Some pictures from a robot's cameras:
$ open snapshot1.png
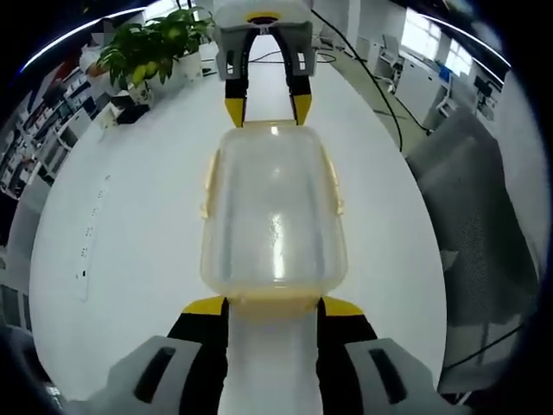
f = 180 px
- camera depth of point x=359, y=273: 183 mm
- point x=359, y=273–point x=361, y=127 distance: 272 mm
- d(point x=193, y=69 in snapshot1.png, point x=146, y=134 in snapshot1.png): 262 mm
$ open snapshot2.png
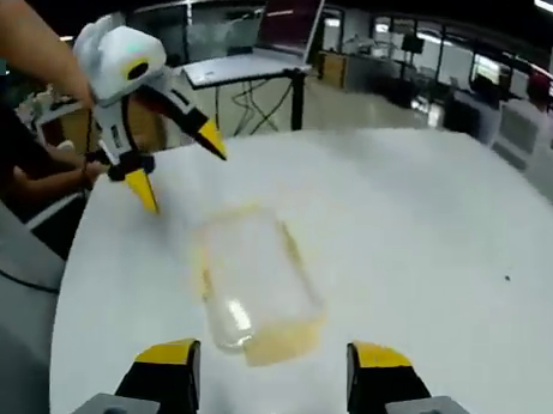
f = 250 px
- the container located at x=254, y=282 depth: 249 mm
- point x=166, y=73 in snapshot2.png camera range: 234 mm
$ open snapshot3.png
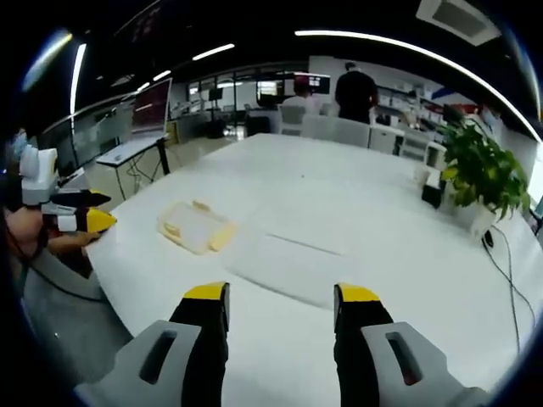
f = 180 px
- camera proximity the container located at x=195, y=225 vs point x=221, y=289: Point x=221, y=289
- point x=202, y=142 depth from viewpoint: 4216 mm
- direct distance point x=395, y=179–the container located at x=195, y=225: 688 mm
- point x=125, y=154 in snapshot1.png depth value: 296 mm
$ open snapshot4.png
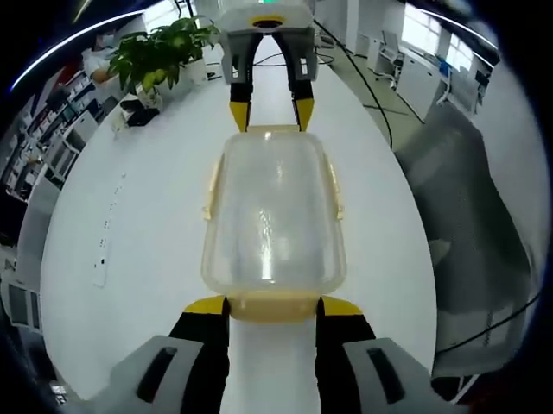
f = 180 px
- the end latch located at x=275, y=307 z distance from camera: 104 mm
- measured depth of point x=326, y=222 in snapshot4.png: 183 mm
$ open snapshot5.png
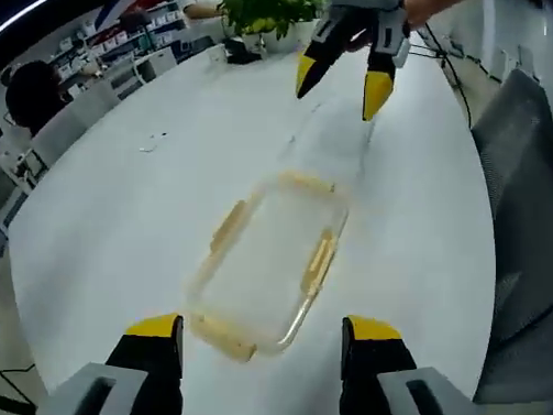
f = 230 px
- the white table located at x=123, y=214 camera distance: 301 mm
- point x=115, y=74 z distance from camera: 1967 mm
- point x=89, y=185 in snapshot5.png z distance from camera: 383 mm
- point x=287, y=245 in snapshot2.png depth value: 291 mm
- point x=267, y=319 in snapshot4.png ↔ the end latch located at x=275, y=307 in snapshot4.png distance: 11 mm
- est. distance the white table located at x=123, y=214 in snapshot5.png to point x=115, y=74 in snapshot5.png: 2879 mm
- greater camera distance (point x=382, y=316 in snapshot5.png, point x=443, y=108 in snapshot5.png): Point x=443, y=108 in snapshot5.png
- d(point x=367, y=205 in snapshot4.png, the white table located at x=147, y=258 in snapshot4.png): 352 mm
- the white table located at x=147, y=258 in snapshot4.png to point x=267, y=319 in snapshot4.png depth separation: 127 mm
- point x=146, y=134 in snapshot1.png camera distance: 321 mm
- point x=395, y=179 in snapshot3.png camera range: 589 mm
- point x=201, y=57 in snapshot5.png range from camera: 934 mm
